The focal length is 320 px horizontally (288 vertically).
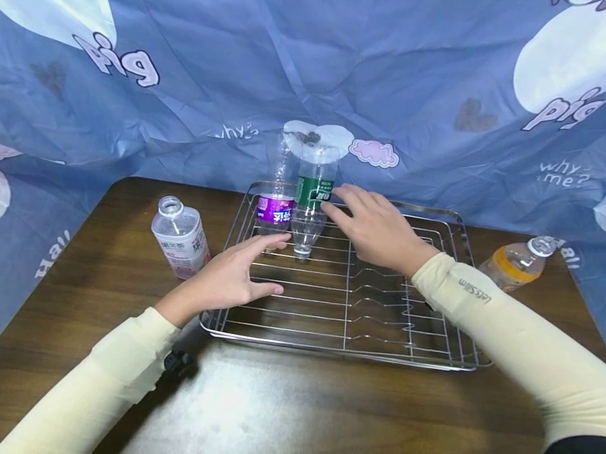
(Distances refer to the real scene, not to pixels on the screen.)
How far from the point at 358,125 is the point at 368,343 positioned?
39.1 centimetres

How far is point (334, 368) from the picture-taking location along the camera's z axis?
49.8 cm

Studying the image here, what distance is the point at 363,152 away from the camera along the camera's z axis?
568 mm

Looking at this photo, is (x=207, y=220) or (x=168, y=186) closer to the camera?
(x=207, y=220)

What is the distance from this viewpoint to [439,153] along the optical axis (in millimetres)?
500

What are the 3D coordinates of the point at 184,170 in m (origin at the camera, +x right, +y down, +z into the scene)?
(-0.251, -0.133, 0.673)

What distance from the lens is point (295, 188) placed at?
1.826 ft

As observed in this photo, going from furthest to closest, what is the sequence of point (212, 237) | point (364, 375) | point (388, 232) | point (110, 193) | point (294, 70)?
1. point (110, 193)
2. point (212, 237)
3. point (364, 375)
4. point (388, 232)
5. point (294, 70)

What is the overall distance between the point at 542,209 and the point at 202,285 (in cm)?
68.2

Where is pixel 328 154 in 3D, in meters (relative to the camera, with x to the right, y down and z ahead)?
(0.044, -0.139, 0.549)

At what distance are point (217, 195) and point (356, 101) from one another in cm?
39.4

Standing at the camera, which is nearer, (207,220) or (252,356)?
(252,356)

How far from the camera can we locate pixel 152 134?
1.748 ft

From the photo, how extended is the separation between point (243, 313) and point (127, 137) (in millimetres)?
382

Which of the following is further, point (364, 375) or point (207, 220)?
point (207, 220)

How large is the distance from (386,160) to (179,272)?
0.411 meters

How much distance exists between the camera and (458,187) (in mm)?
615

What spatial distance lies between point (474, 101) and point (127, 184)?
676 millimetres

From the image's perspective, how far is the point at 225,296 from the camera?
38.8cm

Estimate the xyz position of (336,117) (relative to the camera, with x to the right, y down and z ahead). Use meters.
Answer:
(0.049, -0.180, 0.470)

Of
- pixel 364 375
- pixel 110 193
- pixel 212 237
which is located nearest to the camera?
pixel 364 375

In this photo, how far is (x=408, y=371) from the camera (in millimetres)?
503

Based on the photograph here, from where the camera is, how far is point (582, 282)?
2.084 feet
